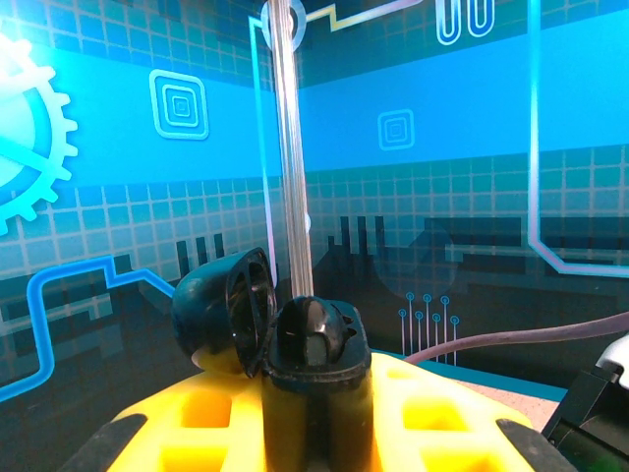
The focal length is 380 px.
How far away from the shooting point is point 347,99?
811 millimetres

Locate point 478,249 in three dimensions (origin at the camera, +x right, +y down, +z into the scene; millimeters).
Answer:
(306, 26, 712)

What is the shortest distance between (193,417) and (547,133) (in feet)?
2.327

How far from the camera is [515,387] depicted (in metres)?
0.676

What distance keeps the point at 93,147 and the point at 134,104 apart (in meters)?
0.100

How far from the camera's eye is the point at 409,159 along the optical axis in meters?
0.759

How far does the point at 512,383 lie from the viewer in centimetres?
68.7

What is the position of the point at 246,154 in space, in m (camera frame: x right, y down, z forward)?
(-0.145, -0.171, 0.812)

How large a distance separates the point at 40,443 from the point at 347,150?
0.716 m

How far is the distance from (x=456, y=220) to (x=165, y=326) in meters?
0.565

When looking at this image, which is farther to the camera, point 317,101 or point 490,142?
point 317,101

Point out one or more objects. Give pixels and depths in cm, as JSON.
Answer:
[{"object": "black charging case", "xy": [313, 340], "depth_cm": 6.5}]

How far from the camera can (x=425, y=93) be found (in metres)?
0.718

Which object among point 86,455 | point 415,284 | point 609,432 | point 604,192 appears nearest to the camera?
point 86,455

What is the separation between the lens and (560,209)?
62.5cm

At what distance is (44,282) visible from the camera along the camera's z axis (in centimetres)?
51.3

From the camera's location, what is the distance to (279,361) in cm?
6.5

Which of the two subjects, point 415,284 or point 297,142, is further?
point 297,142
